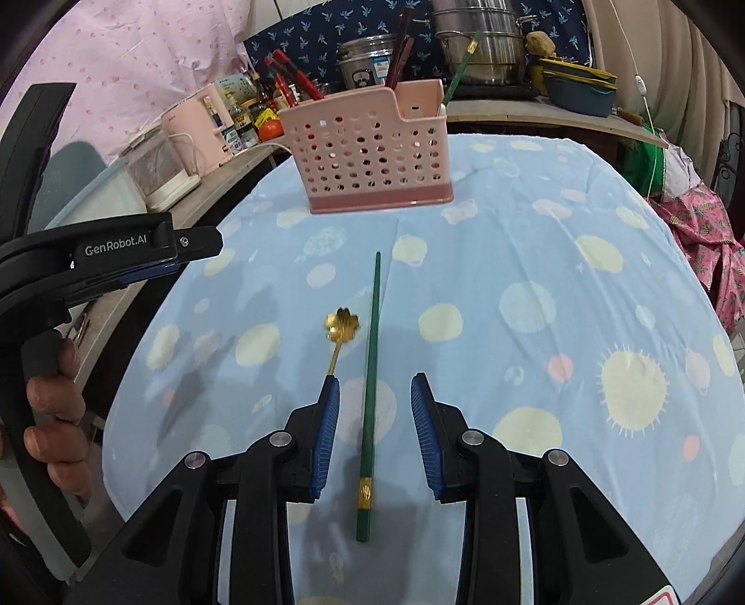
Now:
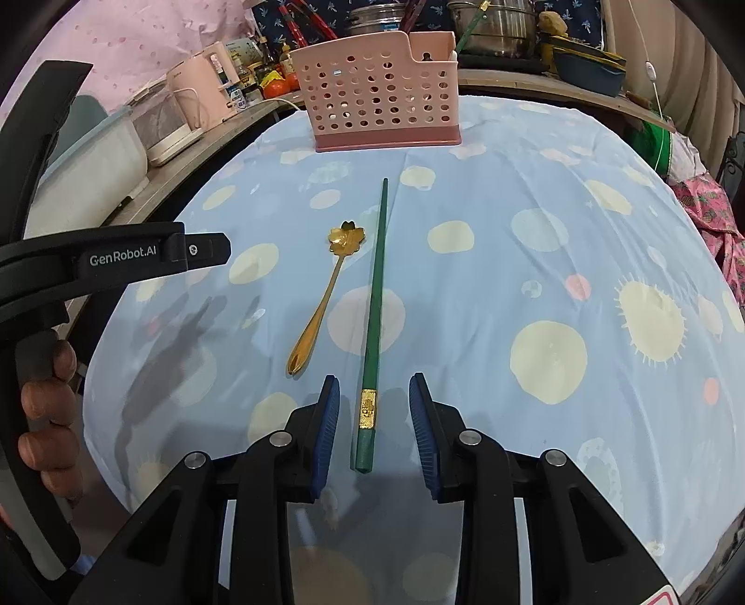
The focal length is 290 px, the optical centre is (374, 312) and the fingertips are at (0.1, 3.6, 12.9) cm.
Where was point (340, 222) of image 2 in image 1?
[335, 308]
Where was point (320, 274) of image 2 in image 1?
[319, 362]
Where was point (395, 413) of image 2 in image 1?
[389, 499]
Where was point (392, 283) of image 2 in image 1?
[385, 374]
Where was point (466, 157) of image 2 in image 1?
[457, 221]
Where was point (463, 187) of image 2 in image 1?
[453, 260]
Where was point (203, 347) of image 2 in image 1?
[215, 425]
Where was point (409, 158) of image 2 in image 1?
[402, 226]
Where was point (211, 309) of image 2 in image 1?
[219, 387]
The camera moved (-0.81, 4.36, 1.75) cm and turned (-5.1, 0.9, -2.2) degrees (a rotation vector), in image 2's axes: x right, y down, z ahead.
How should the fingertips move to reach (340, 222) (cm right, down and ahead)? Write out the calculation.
Same point in image 1: (335, 308)
Lens distortion: small
Without the rotation = (335, 308) rotated by (5.1, -0.9, 2.2) degrees = (331, 280)
Shift in y = 280 - 222 = 58 px
Pixels from centre = 280 - 312 = -32 px
Depth = (focal length · move down - pixels from centre · move ahead) / shift = (290 · 4.36 - (-32) · 1.75) / 58 = (1264.4 - (-56)) / 58 = 1320.4 / 58 = 22.8 cm
Right of the camera ≈ -2.8 cm
Down from the camera ≈ -7.4 cm
Offset = (right, down, depth) - fingertips = (-2.8, -7.4, 22.8) - (0.1, 3.6, 12.9) = (-2.9, -11.0, 9.9) cm
Between the fingers? no
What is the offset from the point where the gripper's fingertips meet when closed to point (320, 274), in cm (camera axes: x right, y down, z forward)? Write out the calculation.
Same point in image 1: (319, 362)
Lens distortion: small
Without the rotation = (319, 362) rotated by (5.1, -0.9, 2.2) degrees = (314, 334)
Shift in y = 334 - 274 = 60 px
Pixels from centre = 334 - 312 = 22 px
Depth = (focal length · move down - pixels from centre · move ahead) / shift = (290 · 4.36 - 22 · 1.75) / 60 = (1264.4 - 38.5) / 60 = 1225.9 / 60 = 20.4 cm
Right of the camera ≈ -3.9 cm
Down from the camera ≈ -2.8 cm
Offset = (right, down, depth) - fingertips = (-3.9, -2.8, 20.4) - (0.1, 3.6, 12.9) = (-4.0, -6.4, 7.5) cm
Between the fingers? no
